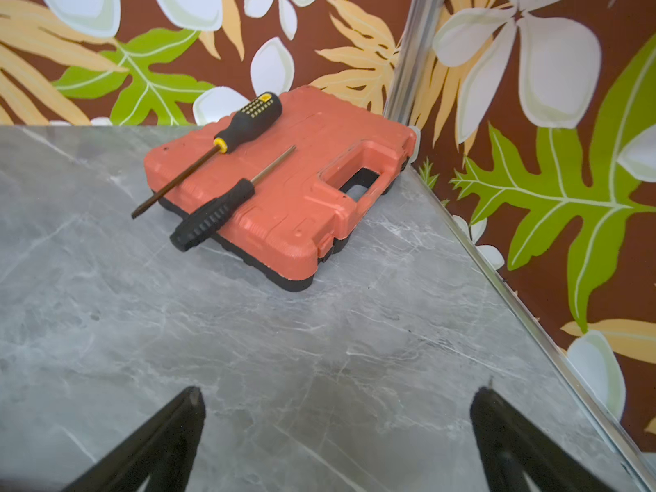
Input: Depth reading at the point at (649,134), in inches? No need to be exact. Digits only.
Output: 8
Input: Could you estimate how far the point at (583,73) is from the camera, in inches? No need to be exact. Digits only.
Output: 10
Input: Estimate, in the real 3D scene, the distance from the point at (649,134) to the point at (331,235). Give it in inches. No need to be exact. Digits only.
Output: 10
Input: Tell me how far it is between the point at (109,247) and the point at (279,215). Give it in inches. No need to be exact. Digits only.
Output: 6
Input: Tell me the distance between the camera and the point at (110,151). Give it in inches. No need to be exact. Digits only.
Output: 14
Input: Using depth, how far is the point at (644,207) from the point at (583,73), in inches? No need to be exact. Digits only.
Output: 5
Input: Is the point at (109,247) less than 7 inches out from the lens?
Output: No
Input: the depth at the point at (279,215), in inches? No need to be exact. Digits only.
Output: 9
